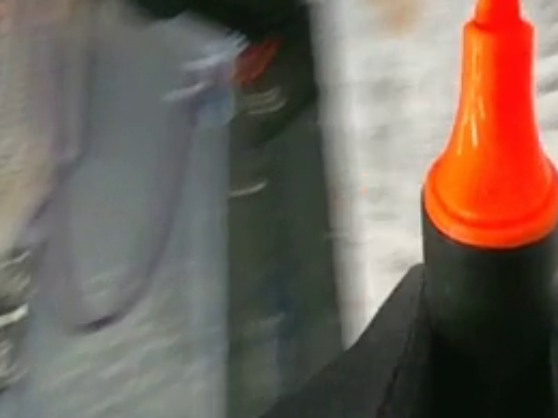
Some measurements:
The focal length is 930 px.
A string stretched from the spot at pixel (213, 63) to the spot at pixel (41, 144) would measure 0.26 m.
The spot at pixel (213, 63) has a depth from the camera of 0.70 m.
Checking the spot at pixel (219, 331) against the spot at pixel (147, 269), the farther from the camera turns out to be the spot at pixel (147, 269).
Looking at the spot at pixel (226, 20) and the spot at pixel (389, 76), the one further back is the spot at pixel (226, 20).
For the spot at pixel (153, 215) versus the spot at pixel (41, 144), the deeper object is the spot at pixel (41, 144).
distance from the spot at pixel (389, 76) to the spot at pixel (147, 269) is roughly 0.26 m
